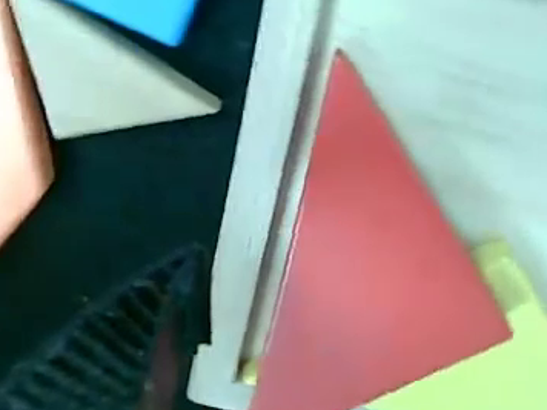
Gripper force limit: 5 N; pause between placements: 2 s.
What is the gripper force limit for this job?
5 N
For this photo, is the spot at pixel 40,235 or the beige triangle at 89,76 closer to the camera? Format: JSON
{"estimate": "beige triangle at 89,76"}
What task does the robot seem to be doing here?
Sorting or placing puzzle pieces
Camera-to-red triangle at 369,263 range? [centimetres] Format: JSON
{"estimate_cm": 15.8}
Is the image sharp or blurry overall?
Blurry
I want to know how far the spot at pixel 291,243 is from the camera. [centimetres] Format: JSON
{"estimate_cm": 16.0}
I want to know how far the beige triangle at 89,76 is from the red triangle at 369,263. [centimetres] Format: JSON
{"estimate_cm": 7.3}
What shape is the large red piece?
A triangle
